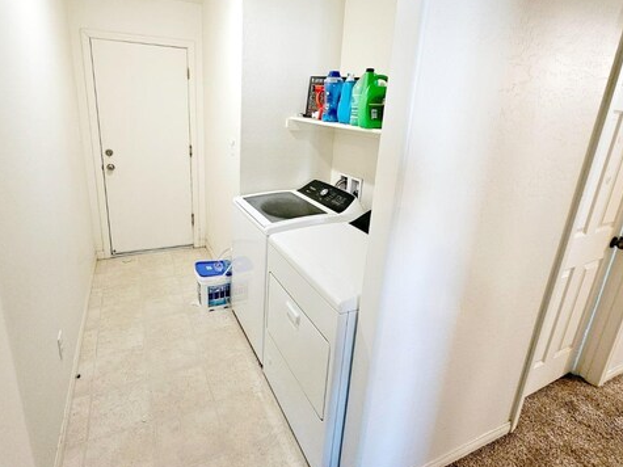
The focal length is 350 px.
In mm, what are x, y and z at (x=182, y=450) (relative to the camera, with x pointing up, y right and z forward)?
(-967, -584, 1603)

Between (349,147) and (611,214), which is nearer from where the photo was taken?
(611,214)

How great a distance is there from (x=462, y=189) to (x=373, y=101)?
770mm

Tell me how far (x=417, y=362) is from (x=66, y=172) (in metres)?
2.20

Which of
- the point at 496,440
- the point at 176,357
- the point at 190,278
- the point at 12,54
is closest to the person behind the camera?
the point at 12,54

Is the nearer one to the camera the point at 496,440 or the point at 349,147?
the point at 496,440

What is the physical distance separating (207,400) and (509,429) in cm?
150

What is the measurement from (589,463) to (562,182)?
1.32m

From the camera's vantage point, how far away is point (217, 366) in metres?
2.09

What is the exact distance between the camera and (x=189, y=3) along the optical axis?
2.83 m

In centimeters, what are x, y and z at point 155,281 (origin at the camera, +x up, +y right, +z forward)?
(-40, -133, 292)

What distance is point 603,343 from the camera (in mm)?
2105

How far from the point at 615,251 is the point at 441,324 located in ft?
4.36

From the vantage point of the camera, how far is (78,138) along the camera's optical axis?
2.59m

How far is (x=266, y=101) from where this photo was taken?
2.29 m

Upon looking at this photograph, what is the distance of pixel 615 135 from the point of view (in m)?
1.62

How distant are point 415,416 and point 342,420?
277 mm

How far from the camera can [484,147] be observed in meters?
1.09

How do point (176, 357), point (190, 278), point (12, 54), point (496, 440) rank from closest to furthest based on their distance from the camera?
point (12, 54), point (496, 440), point (176, 357), point (190, 278)

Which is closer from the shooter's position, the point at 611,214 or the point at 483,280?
the point at 483,280

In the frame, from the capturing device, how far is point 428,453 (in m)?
1.57

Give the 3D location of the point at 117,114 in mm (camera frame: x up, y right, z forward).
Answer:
(1025, -1678, 2859)

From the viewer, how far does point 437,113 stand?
3.14 feet
